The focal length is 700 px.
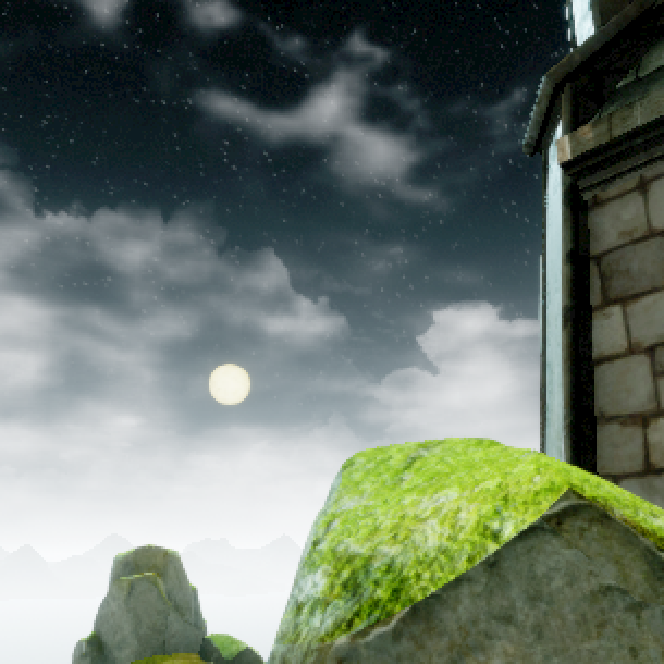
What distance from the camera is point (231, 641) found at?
23.1 m

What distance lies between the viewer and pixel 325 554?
6.75 ft

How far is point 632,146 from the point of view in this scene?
439 centimetres

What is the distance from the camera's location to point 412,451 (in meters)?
2.72

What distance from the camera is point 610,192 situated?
180 inches

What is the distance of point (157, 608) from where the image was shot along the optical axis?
23.0 meters

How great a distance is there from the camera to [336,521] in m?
2.28

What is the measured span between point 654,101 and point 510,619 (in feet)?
12.2

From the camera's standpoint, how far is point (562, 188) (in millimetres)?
4739

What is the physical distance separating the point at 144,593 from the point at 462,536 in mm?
23854

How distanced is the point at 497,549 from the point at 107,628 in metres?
24.7

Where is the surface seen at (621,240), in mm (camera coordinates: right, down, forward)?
(1862, -569, 4432)

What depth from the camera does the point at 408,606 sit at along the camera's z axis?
1.64 meters

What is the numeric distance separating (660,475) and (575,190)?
1.97 meters

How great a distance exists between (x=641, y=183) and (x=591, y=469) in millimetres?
1839

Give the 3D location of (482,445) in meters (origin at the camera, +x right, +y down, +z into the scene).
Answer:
(0.59, 0.45, 2.66)

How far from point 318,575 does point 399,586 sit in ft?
1.05

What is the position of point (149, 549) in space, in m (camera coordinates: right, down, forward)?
(-6.55, 7.94, 24.99)
